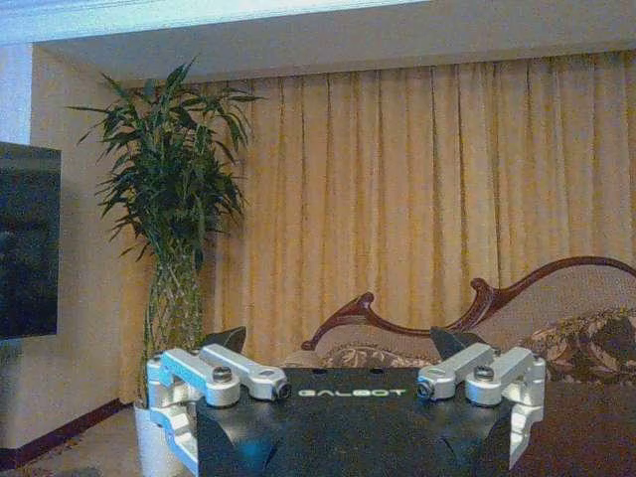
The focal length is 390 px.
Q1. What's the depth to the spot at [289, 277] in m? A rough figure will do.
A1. ~2.6 meters

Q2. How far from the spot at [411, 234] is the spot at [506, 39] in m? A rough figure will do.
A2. ~1.2 meters

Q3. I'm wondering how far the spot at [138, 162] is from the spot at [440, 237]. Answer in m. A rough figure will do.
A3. ~1.8 meters

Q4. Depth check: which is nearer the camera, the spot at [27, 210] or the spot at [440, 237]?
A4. the spot at [27, 210]

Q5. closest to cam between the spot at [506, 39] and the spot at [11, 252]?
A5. the spot at [11, 252]

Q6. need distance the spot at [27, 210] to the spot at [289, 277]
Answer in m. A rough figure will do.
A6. ~1.5 meters

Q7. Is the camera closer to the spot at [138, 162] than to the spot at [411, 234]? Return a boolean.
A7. true

